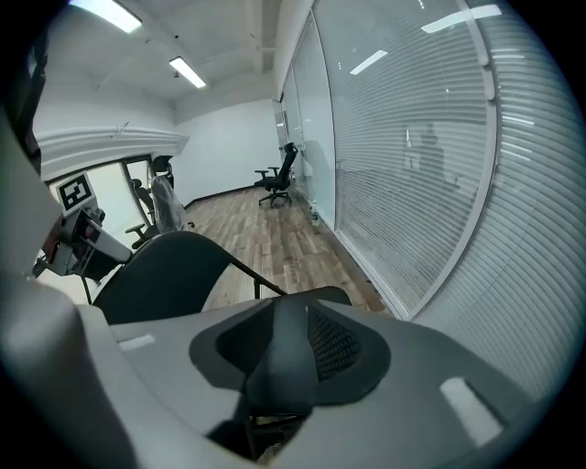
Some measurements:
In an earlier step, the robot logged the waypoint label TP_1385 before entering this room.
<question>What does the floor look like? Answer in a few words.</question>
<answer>Brown wooden planks</answer>
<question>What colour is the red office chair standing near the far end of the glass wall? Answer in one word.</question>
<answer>Black</answer>
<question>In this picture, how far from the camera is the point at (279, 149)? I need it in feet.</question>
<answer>12</answer>
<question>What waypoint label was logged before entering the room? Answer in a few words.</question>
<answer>TP_1385</answer>
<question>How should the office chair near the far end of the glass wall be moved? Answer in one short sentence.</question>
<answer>Hold it by the backrest and roll it slowly on its wheels.</answer>
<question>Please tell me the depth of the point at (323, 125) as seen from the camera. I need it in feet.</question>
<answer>4</answer>
